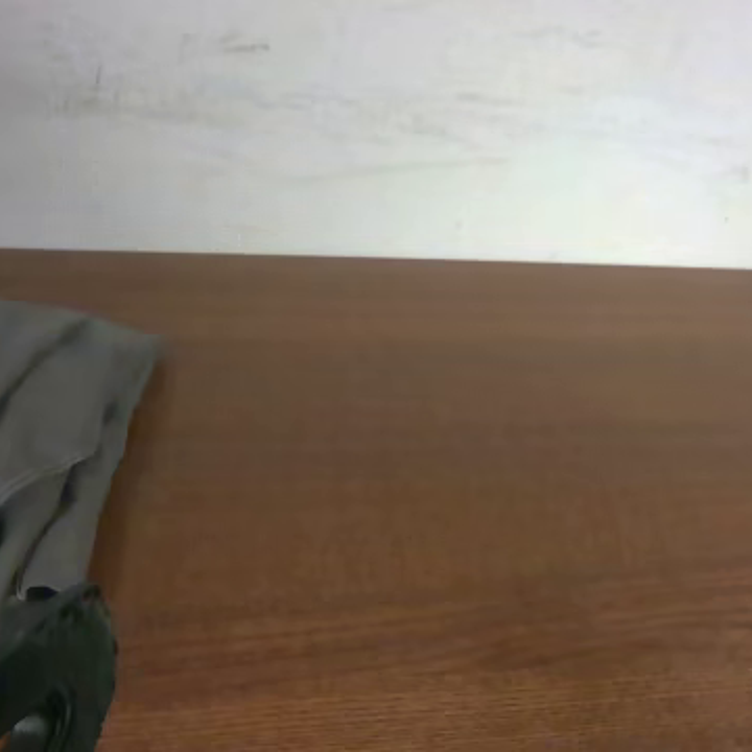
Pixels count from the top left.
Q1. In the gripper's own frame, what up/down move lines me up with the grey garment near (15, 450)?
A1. Down 86 millimetres

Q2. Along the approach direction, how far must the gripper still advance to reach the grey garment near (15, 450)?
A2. 179 millimetres

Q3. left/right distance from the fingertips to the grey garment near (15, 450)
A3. Left 188 millimetres

